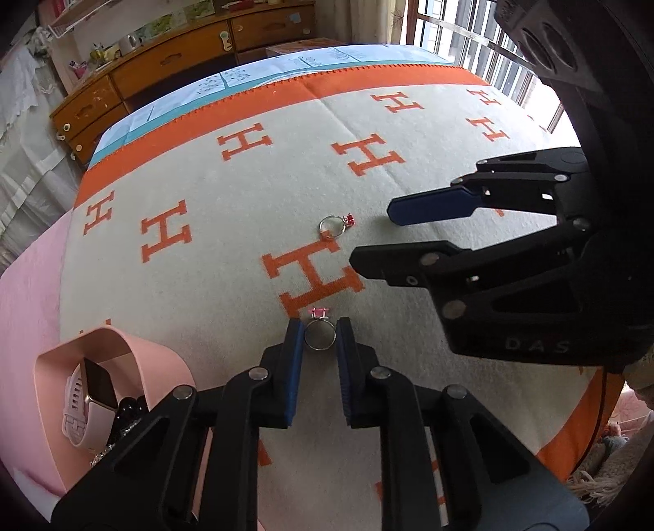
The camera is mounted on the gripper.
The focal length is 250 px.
Q1. Looking at this photo, what's the depth of the pink open box seen at [163, 364]? Round it.
A1. 0.10 meters

Q2. Need the farther of the spot at pixel [424, 250] and the red stone seen at [334, 227] from the camera.
A2. The red stone seen at [334, 227]

Q3. Between the pink stone seen at [319, 335] and the spot at pixel [171, 125], which is at greater depth?
A3. The spot at pixel [171, 125]

Q4. Assess if the spot at pixel [346, 151] is at a larger distance from the camera than the spot at pixel [179, 277].
A4. Yes

Q5. Range to the spot at pixel [122, 352]? Round it.
A5. 0.11 meters

Q6. So how far is the pink open box seen at [163, 364] from the spot at pixel [380, 57]? Round it.
A6. 0.49 meters

